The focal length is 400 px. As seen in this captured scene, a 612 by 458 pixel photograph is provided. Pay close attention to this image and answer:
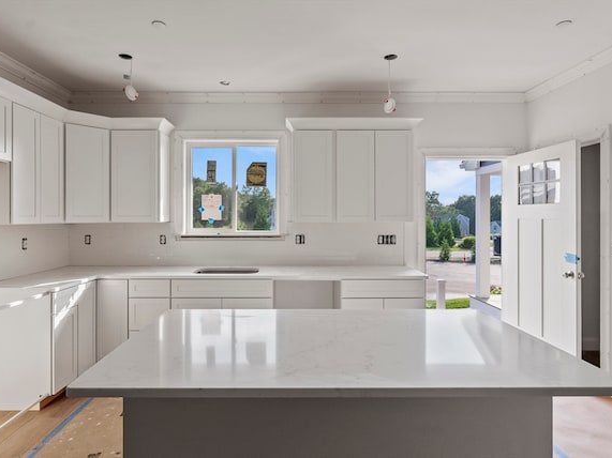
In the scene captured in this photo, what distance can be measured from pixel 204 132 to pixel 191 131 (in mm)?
131

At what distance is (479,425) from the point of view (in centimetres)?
123

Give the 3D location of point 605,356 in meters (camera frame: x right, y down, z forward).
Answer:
(2.34, 1.00, 3.21)

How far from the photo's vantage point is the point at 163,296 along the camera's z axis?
11.2 feet

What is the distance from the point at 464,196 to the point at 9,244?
7855 mm

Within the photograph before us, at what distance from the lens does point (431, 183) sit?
26.9ft

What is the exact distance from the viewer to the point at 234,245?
4.08 meters

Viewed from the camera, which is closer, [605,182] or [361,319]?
[361,319]

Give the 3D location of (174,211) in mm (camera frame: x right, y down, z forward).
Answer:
(-1349, -181, 4038)

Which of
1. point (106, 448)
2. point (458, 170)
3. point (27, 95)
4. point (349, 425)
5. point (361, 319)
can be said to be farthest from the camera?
point (458, 170)

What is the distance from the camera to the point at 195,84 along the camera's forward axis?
3.77 meters

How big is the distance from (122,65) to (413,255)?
127 inches

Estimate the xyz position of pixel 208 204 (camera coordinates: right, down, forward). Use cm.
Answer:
(-102, -25, 413)

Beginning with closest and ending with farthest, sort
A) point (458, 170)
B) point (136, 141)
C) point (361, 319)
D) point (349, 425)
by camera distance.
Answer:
point (349, 425) < point (361, 319) < point (136, 141) < point (458, 170)

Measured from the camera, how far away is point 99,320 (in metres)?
3.41

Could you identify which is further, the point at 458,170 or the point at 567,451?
the point at 458,170

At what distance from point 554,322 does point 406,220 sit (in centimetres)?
149

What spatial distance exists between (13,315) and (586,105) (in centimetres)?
475

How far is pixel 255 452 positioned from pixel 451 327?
0.89m

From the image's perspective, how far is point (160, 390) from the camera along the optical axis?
1.01 meters

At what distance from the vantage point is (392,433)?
1230 millimetres

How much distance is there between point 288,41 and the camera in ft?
9.50

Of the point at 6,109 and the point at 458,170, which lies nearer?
the point at 6,109
